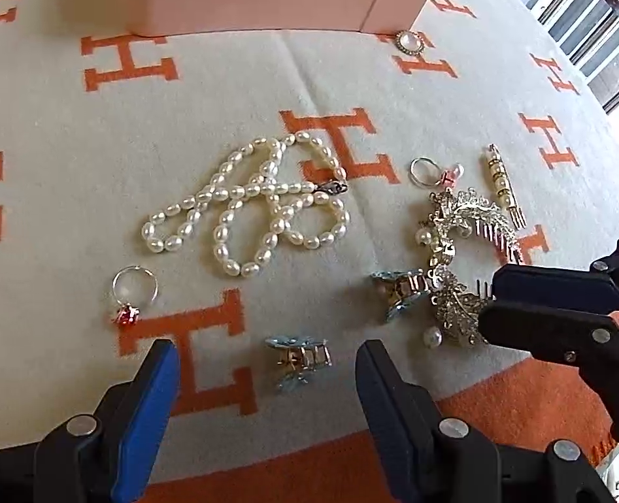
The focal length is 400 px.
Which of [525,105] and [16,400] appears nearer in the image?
[16,400]

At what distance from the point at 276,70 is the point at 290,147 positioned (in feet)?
0.163

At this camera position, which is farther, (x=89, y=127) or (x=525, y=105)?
(x=525, y=105)

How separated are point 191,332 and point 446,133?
16.9 centimetres

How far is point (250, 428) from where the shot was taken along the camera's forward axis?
0.423 ft

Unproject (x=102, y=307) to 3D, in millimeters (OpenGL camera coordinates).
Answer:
(-73, -20, -128)

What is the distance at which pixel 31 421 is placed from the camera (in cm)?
10.6

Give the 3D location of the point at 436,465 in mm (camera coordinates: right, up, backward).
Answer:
(27, -44, -72)

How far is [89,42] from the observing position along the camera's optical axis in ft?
0.552

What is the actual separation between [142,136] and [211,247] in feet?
0.195

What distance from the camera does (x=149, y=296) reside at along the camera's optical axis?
0.443ft

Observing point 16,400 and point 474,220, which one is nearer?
point 16,400

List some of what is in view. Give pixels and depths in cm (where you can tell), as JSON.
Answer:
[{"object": "pearl necklace", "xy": [252, 204]}, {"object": "blanket", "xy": [17, 119], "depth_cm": 14.2}]

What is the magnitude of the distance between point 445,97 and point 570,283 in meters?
0.137

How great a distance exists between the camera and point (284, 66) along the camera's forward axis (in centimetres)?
19.4

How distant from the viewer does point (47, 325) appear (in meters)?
0.120

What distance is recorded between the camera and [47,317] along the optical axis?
0.396ft

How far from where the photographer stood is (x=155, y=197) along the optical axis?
0.149 meters
